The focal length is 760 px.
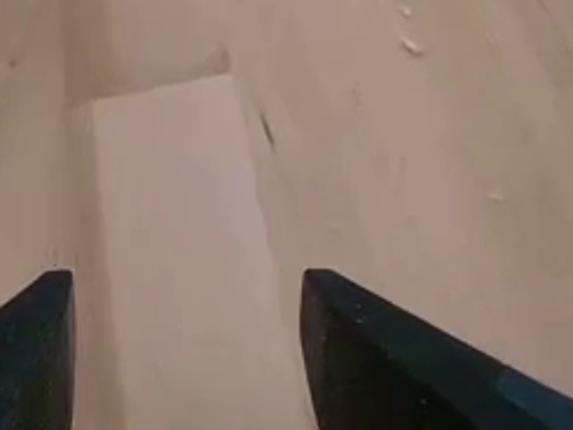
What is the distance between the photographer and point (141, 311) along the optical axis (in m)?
0.18

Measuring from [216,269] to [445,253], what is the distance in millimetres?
54

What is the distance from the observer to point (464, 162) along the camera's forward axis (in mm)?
200

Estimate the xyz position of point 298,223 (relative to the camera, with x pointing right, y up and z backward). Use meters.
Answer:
(0.002, -0.002, -0.194)

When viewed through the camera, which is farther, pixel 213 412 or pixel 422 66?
pixel 422 66

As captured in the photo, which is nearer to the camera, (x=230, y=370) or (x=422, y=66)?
(x=230, y=370)

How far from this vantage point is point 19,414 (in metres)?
0.07

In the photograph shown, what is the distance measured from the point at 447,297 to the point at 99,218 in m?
0.09

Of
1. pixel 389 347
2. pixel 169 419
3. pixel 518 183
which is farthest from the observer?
pixel 518 183

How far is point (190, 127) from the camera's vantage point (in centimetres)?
20.3

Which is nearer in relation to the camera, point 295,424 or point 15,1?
point 295,424

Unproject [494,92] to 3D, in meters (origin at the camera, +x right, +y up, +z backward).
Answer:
(0.051, 0.032, -0.207)

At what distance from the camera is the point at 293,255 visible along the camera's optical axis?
0.19 metres

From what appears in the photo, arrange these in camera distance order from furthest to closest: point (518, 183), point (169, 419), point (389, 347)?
point (518, 183) > point (169, 419) > point (389, 347)

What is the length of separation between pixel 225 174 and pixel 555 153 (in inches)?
3.16

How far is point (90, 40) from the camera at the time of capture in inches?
8.34

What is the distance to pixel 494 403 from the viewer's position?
0.240ft

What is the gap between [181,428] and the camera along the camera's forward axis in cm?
17.6

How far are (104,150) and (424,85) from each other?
86 millimetres

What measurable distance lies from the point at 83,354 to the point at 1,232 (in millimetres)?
40

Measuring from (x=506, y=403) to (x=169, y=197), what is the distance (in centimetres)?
13.3

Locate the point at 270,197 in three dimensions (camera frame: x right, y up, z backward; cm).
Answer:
(-0.5, 0.5, -19.6)

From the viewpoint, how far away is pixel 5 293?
186 millimetres
